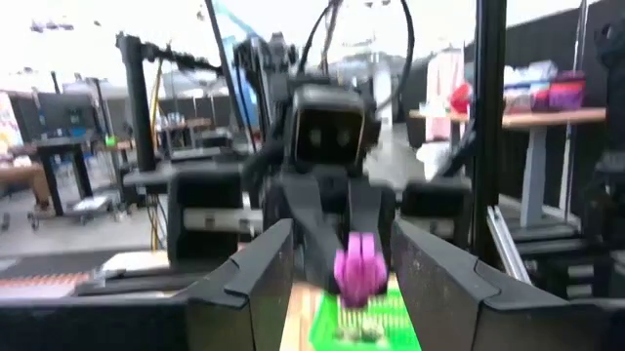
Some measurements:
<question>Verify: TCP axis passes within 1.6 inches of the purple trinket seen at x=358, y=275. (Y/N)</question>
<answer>Y.</answer>
